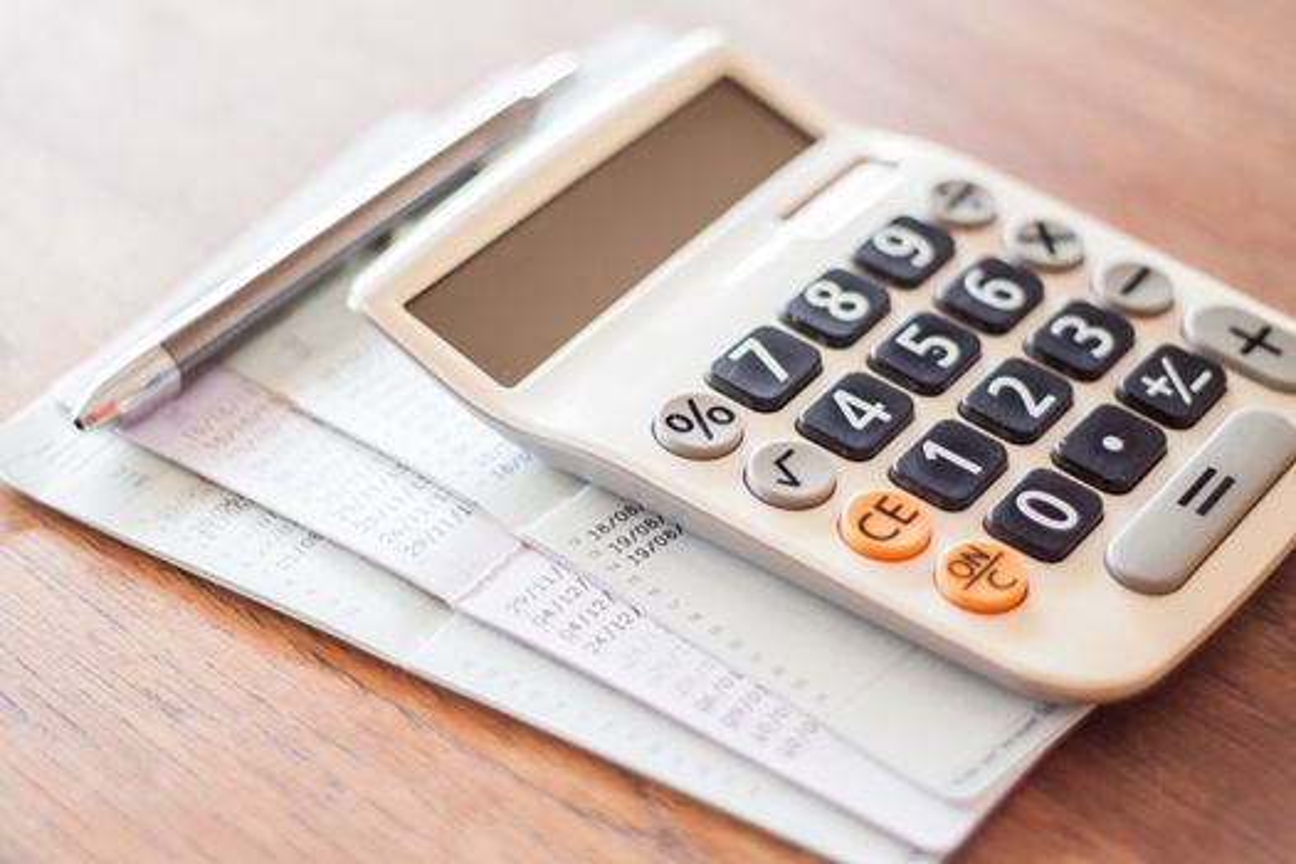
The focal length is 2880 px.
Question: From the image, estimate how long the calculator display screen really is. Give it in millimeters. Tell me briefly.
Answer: close to 76 mm

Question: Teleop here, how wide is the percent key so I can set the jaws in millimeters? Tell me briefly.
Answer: I'd say 16 mm.

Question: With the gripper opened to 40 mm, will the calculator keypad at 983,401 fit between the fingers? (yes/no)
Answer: no

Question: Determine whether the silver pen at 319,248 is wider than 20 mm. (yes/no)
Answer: no

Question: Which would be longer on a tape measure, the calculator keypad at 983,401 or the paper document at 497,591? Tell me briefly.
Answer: Looks like the paper document.

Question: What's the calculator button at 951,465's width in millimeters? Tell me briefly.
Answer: Maybe 16 mm.

